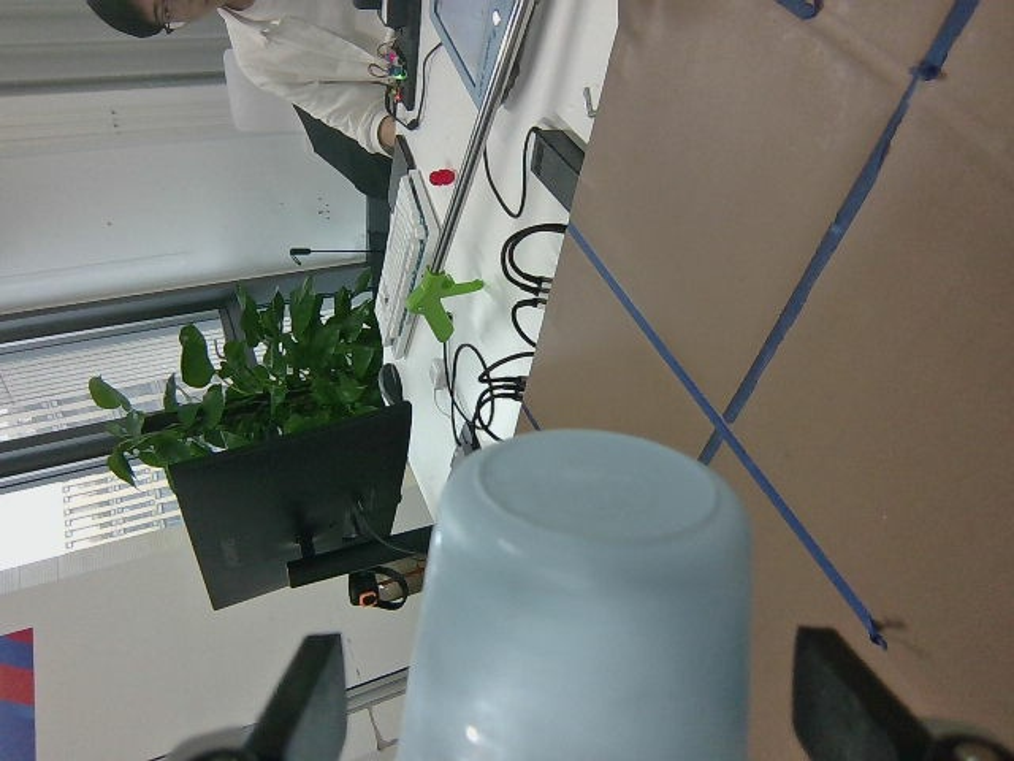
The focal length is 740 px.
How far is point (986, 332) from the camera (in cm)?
32.7
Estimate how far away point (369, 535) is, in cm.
120.9
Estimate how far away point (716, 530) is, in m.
0.134
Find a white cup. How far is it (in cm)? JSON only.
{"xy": [582, 634], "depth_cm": 12.6}
